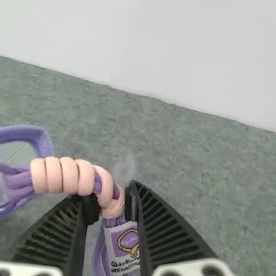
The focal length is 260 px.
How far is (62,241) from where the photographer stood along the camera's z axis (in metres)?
0.088

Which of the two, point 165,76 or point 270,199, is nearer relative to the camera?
point 270,199

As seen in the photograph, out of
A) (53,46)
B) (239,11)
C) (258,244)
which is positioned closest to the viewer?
(258,244)

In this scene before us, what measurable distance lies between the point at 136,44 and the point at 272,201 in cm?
34.5

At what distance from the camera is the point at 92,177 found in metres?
0.108

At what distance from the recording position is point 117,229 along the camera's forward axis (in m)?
0.125

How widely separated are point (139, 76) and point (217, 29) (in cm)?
15.5

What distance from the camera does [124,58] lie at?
1.544 ft

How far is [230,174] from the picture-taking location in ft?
1.424

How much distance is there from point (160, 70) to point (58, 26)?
192mm

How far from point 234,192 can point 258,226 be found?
0.056 metres

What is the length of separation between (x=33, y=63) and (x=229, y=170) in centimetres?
40.0

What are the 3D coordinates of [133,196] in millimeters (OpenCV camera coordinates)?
(-2, 26, 115)

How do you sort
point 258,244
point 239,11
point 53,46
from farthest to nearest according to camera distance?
point 53,46 > point 239,11 > point 258,244

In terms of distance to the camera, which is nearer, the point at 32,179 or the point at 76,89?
the point at 32,179

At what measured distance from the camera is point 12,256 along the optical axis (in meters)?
0.074

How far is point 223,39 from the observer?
442mm

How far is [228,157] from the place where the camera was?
1.525 ft

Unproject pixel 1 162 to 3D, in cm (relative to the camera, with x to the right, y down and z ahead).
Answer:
(-16.9, 3.0, 32.2)

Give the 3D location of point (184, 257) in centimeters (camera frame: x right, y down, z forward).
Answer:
(1.4, 3.7, 8.1)

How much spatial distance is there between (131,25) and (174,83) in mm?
134

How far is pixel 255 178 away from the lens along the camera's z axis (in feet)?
1.460

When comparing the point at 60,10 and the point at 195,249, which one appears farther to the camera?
the point at 60,10
